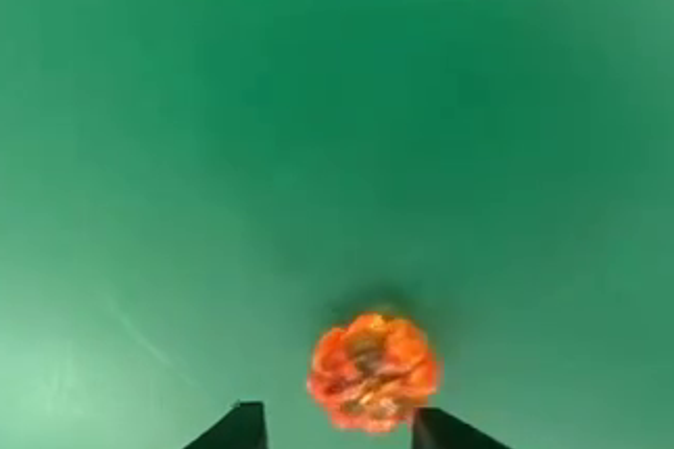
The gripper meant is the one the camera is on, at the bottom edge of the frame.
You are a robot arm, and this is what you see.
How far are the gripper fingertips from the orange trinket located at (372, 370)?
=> 1.1 centimetres.
